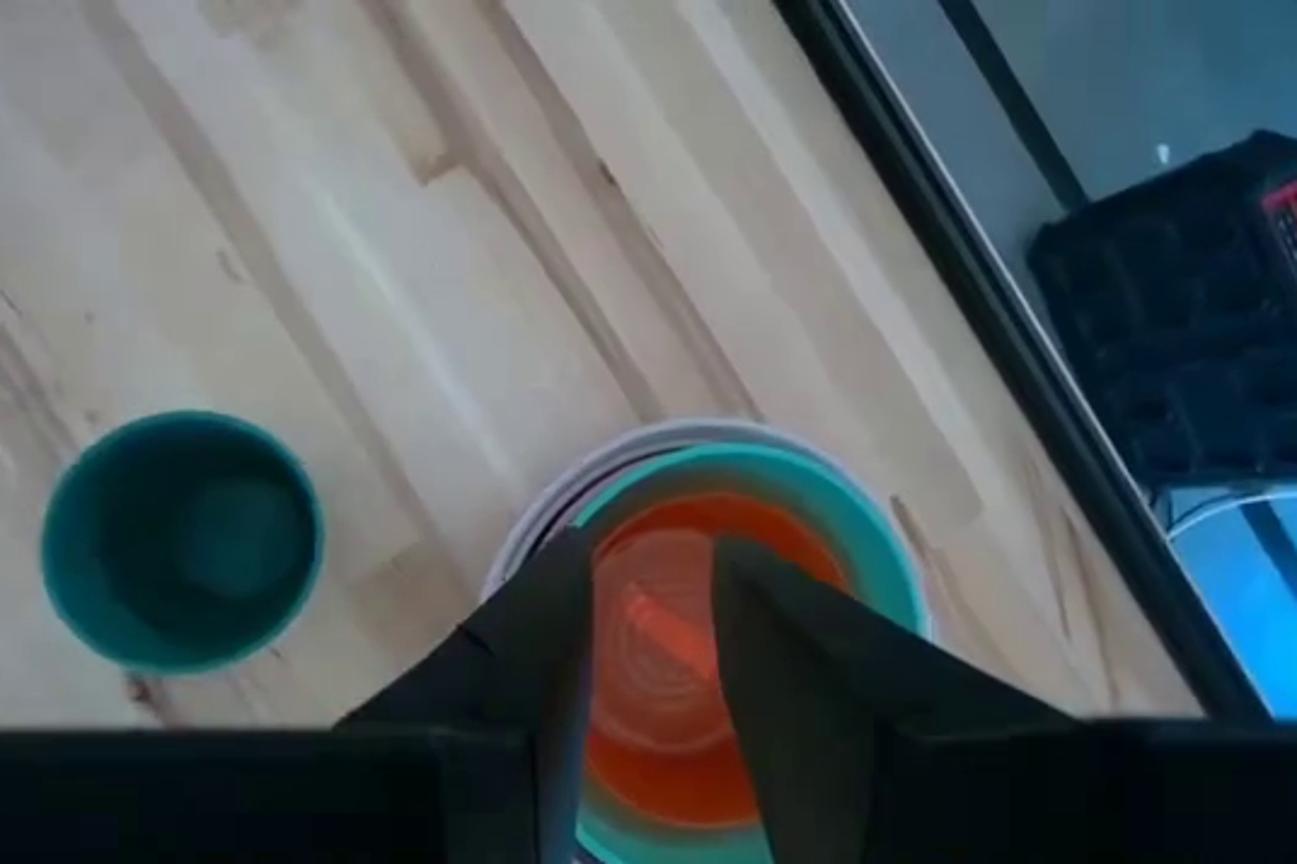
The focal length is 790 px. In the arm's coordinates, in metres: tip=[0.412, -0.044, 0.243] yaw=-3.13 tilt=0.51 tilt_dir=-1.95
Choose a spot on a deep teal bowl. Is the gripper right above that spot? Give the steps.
Deep teal bowl: pixel (182, 536)
Where the gripper would land: (481, 536)
Offset right in the image ≈ -0.124 m
Offset up in the image ≈ 0.000 m
Image right, in the arm's axes = (cos(yaw), sin(yaw)) = (cos(-3.13), sin(-3.13)) = (-1.000, -0.012)
Image up, in the arm's axes = (-sin(yaw), cos(yaw)) = (0.012, -1.000)
Move = offset right * image right + offset up * image up = -0.124 * (-1.000, -0.012) + 0.000 * (0.012, -1.000) = (0.124, 0.001) m
Target = tip + move = (0.412, -0.044) + (0.124, 0.001) = (0.536, -0.043) m
Distance to move = sqrt(0.124^2 + 0.001^2) = 0.124 m
Lined up (within 0.02 m)? 0.124 >= 0.02, so no
